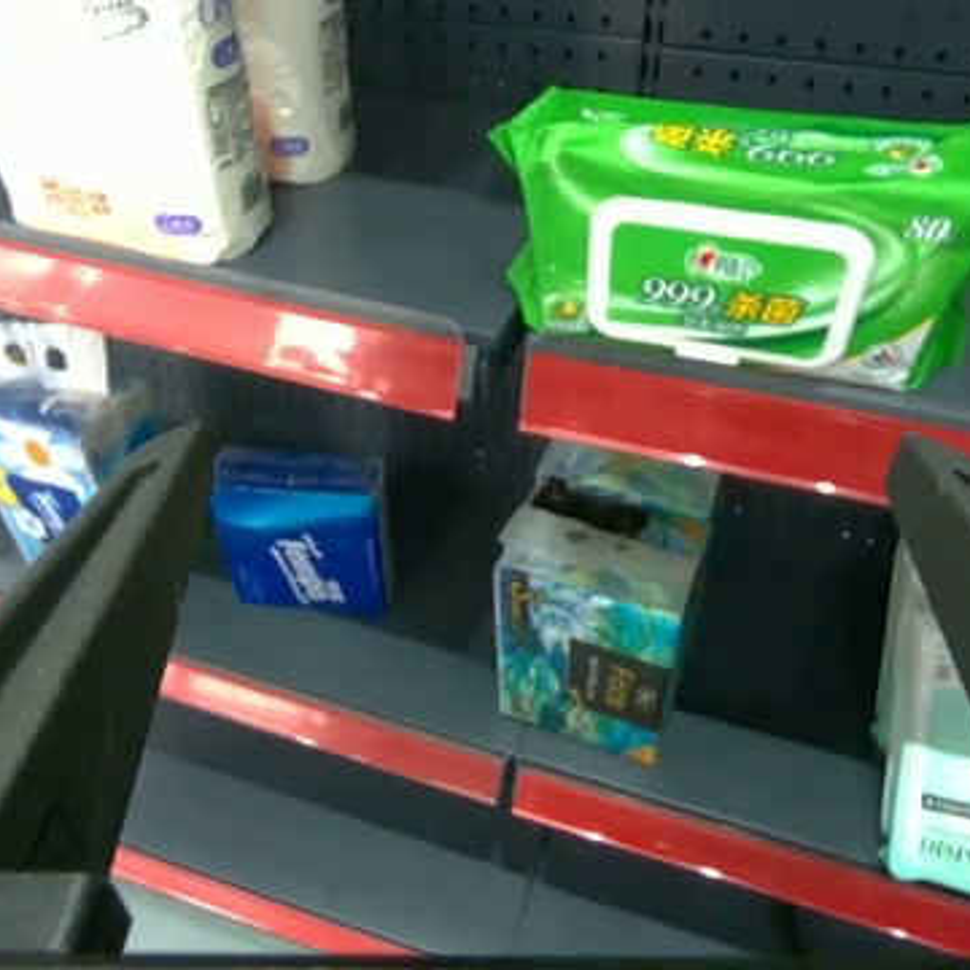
1. is the teal box located at column 594, row 591 over 20 centimetres wide
Reply YES or NO.
NO
2. i need the depth for the green wipes pack located at column 755, row 238
I need it in centimetres. Digits only.
35.7
3. How far does the teal box located at column 594, row 591 lie from the point of view of this shot? I need it in centimetres. Digits only.
58.8
4. Please compute the straight-line distance between the teal box located at column 594, row 591 and the blue box located at column 295, row 502. I need it in centimetres. Digits only.
27.7
